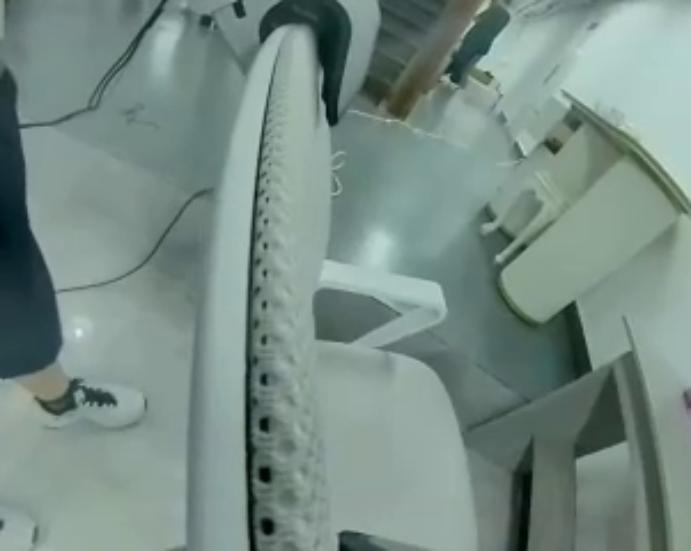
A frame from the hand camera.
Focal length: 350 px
Input: How much larger is the depth of the surface at x=487, y=322 than that of the surface at x=354, y=446? Reply in plain English.
Output: Close to 2.4 ft.
Input: How far is the surface at x=448, y=109 from where the picture was taken? Reply in plain English.
Output: 11.6 ft from the camera.
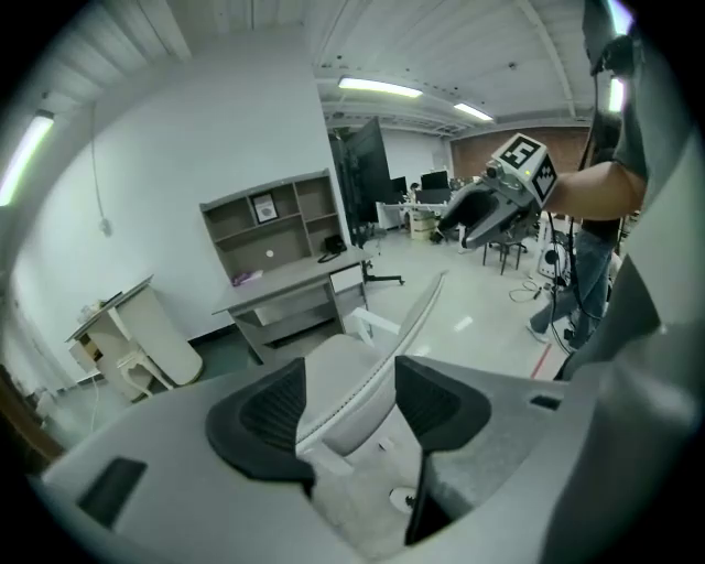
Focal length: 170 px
Input: How much larger is the depth of the surface at x=398, y=261 than that of the surface at x=362, y=197? Reply in plain English.
Output: Close to 2.7 ft.
Input: How far is the surface at x=474, y=188 from where the picture was taken? Reply in plain English.
Output: 0.7 ft from the camera.
